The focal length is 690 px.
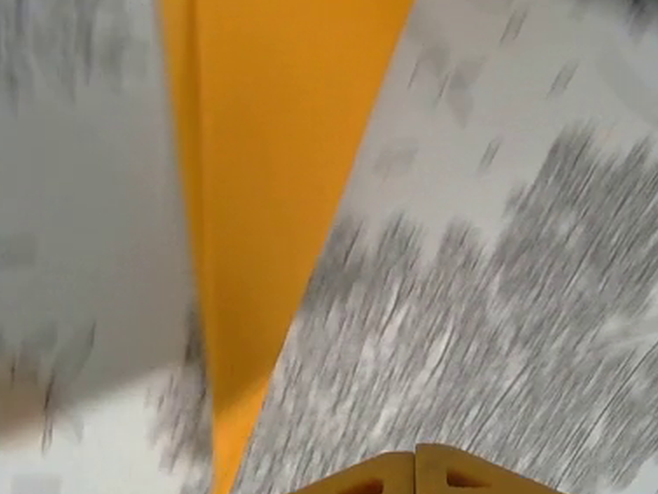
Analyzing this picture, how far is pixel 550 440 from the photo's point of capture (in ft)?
0.497

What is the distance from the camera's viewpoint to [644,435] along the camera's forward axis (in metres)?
0.162

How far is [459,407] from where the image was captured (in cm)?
14.1

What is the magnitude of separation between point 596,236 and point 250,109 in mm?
79

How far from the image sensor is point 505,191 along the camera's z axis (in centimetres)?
13.2

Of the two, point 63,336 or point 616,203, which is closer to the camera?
point 63,336

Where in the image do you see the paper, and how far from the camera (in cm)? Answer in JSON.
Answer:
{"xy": [288, 123], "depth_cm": 11.4}

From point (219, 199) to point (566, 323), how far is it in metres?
0.080

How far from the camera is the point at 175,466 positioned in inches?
4.83

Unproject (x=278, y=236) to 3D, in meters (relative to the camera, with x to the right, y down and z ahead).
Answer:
(-0.008, -0.002, 0.119)

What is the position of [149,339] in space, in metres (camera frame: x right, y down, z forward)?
(-0.029, 0.015, 0.116)

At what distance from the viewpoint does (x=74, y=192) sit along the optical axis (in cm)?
10.7

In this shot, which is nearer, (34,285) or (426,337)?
(34,285)

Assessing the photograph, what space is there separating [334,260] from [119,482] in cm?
5.2

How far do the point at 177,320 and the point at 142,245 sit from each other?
14 mm

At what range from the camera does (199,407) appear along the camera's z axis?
0.399 ft

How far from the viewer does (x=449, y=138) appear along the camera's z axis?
4.93 inches
